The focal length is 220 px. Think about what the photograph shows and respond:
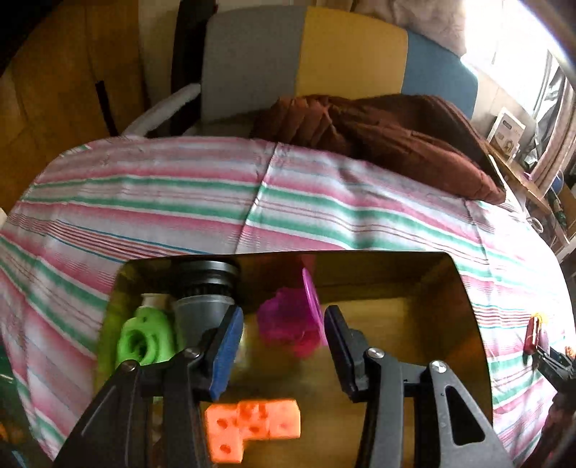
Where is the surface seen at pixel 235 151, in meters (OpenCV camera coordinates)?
(-0.071, -0.150, 0.304)

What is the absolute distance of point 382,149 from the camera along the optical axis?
29.7 centimetres

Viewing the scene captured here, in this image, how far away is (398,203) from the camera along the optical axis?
0.265 metres

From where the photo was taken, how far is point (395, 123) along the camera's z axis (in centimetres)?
37.8

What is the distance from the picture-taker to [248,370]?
0.150 metres

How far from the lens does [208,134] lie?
2.339 ft

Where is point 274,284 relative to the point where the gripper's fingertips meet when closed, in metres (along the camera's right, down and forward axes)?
(-0.007, -0.008, 0.044)

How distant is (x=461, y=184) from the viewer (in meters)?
0.281

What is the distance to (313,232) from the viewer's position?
22.8cm

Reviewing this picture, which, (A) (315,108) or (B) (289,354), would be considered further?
(A) (315,108)

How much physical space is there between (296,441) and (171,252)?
204 millimetres

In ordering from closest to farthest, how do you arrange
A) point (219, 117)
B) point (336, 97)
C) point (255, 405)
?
point (255, 405)
point (336, 97)
point (219, 117)

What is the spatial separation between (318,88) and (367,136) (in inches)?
20.08

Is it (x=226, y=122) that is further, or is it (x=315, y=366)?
(x=226, y=122)

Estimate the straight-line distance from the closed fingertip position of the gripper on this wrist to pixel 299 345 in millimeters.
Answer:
43

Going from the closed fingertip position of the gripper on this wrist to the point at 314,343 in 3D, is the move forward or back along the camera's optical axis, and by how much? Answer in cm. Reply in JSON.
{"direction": "forward", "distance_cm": 2.1}

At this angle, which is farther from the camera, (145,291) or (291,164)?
(291,164)

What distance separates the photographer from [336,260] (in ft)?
0.517

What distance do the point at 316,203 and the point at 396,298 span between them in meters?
0.137

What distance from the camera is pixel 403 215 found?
0.831 ft

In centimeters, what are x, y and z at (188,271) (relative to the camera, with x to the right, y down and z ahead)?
(-6.2, 1.4, 13.7)

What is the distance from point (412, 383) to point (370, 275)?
126mm

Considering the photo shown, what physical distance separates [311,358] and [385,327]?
0.073 metres

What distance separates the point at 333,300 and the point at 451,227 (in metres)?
0.232

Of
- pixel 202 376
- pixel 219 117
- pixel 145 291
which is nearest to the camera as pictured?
pixel 202 376

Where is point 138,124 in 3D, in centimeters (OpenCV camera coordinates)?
(-39.3, -34.4, 43.1)

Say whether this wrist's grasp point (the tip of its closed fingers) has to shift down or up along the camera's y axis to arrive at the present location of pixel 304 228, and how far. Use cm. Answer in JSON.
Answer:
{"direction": "up", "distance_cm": 5.9}
